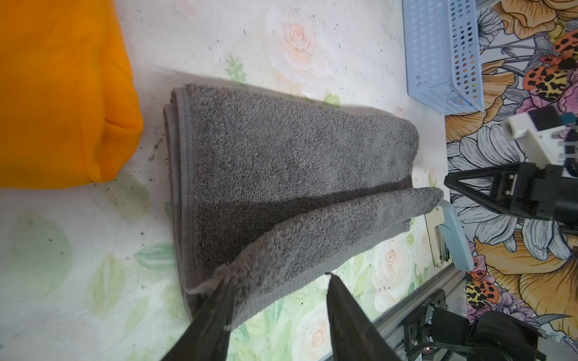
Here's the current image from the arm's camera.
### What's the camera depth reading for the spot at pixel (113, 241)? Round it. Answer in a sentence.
The spot at pixel (113, 241) lies at roughly 14 cm from the camera.

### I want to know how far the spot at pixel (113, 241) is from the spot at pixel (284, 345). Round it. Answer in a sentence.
From the spot at pixel (113, 241) to the spot at pixel (284, 345) it is 19 cm.

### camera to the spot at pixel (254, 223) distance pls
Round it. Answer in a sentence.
The spot at pixel (254, 223) appears at a camera distance of 17 cm.

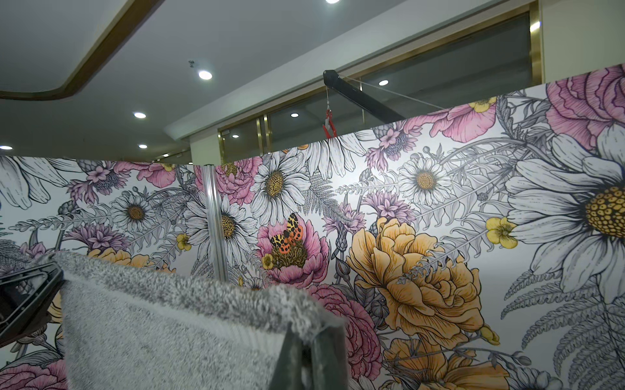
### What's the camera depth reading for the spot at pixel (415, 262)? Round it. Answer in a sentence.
The spot at pixel (415, 262) lies at roughly 59 cm from the camera.

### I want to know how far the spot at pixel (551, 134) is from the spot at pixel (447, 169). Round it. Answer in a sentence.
From the spot at pixel (551, 134) to the spot at pixel (447, 169) it is 18 cm.

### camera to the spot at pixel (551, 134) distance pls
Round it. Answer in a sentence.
The spot at pixel (551, 134) appears at a camera distance of 44 cm.

